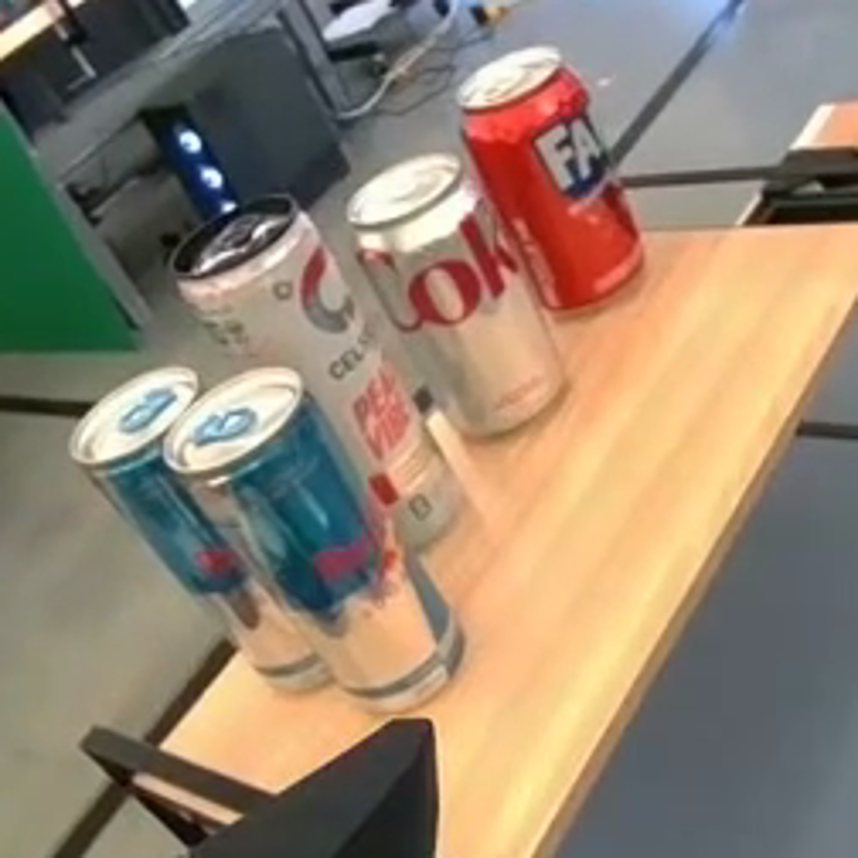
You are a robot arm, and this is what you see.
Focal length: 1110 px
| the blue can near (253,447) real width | 0.039 m |
